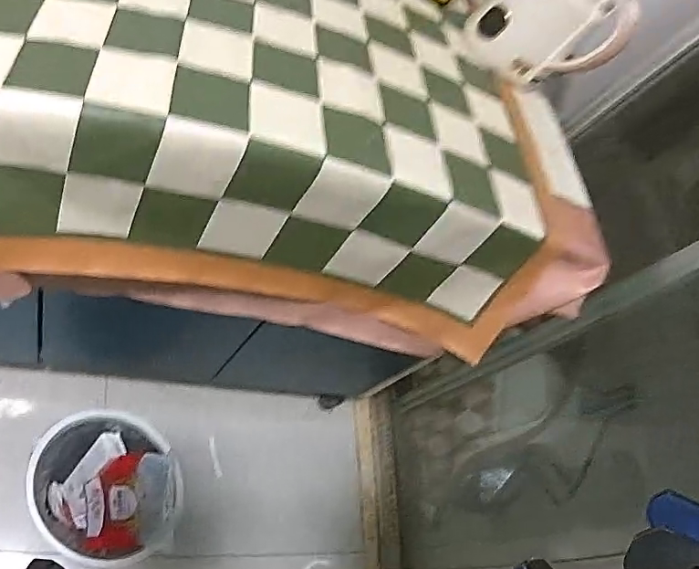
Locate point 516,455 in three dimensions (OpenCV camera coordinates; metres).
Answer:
(0.315, 0.301, 0.967)

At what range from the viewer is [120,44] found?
0.454 meters

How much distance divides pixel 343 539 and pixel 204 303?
76.3 cm

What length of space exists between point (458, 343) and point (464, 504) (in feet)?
1.632

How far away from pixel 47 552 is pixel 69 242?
694mm

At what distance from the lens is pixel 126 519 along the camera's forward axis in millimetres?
752

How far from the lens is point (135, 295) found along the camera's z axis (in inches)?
24.63

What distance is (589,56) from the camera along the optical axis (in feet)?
2.264

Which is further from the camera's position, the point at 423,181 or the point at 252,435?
the point at 252,435

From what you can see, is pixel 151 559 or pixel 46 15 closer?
pixel 46 15

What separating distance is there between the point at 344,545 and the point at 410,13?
1069 millimetres

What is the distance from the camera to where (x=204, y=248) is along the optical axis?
568 millimetres

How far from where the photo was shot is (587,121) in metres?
0.879

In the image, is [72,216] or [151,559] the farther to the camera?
[151,559]

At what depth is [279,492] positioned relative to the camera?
114.2cm

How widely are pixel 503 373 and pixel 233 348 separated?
20.27 inches

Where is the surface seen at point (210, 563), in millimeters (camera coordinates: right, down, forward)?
(-275, 554, 993)

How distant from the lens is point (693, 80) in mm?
720

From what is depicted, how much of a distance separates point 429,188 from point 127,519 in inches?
25.43

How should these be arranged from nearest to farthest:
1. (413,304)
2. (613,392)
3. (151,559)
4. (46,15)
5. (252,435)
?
1. (46,15)
2. (413,304)
3. (613,392)
4. (151,559)
5. (252,435)

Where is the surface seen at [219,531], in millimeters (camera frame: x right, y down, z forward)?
(-262, 497, 1035)

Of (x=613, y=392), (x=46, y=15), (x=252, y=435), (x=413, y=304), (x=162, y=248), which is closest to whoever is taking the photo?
(x=46, y=15)

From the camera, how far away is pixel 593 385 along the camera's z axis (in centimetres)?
84.2
